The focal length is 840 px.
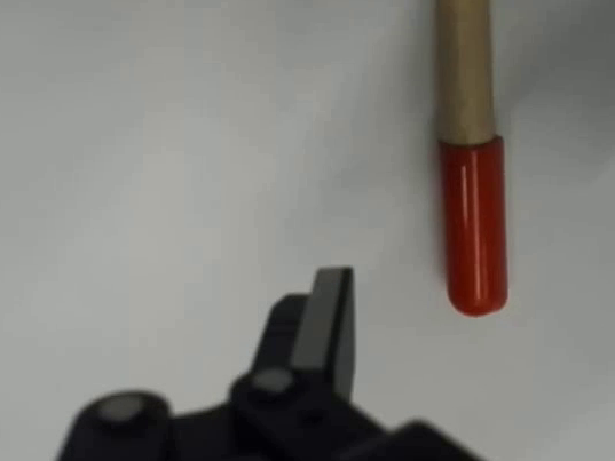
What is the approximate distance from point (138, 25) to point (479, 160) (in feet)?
0.309

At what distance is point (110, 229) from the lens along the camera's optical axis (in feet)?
0.799

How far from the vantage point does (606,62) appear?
0.209 meters

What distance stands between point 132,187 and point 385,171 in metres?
0.069

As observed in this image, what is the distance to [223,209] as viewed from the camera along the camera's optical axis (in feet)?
0.778

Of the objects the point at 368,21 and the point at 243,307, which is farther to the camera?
the point at 243,307

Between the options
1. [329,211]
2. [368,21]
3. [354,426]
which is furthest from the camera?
[329,211]

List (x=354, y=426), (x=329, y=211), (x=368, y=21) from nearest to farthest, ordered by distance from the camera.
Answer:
(x=354, y=426), (x=368, y=21), (x=329, y=211)

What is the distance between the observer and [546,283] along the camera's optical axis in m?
0.233

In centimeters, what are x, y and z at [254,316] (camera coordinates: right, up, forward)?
(-1.5, -2.5, 24.8)

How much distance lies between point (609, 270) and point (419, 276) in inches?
2.12

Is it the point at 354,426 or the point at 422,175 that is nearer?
the point at 354,426

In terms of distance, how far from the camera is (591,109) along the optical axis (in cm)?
21.4

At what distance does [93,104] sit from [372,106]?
0.074m

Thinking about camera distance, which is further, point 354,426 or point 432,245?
point 432,245

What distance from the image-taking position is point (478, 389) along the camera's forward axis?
24.8 cm

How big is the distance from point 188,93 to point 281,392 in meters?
0.130

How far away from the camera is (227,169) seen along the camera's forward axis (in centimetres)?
23.3

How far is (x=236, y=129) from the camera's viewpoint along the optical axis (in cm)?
22.8

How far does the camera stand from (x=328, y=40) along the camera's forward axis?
0.710 ft

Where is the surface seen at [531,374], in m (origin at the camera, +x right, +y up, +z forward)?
(0.066, -0.043, 0.244)

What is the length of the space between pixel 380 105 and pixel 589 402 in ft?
0.359

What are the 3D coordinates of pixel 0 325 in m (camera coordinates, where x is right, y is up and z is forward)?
(-0.088, -0.027, 0.259)
